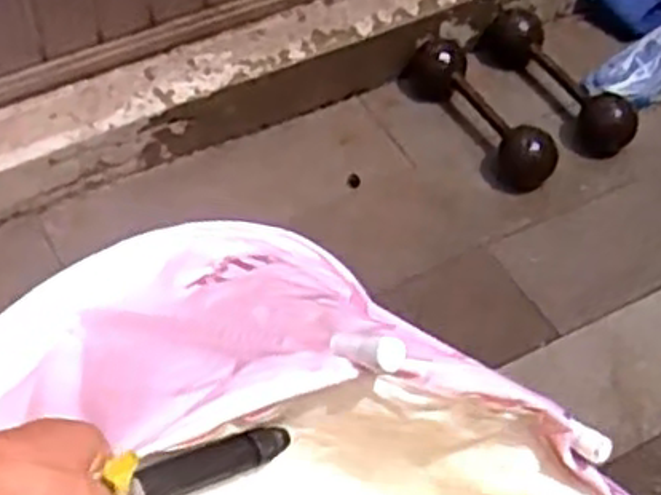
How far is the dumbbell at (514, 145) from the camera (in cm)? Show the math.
Opposite edges: (414, 50), (547, 182)
Actual size ~ 32.6 cm
Size in the image = sqrt((547 - 414)**2 + (182 - 50)**2) = 187 px
Focal length ~ 1020 px
Distance = focal length * actual size / size in the image = 1020 * 32.6 / 187 = 177.8 cm
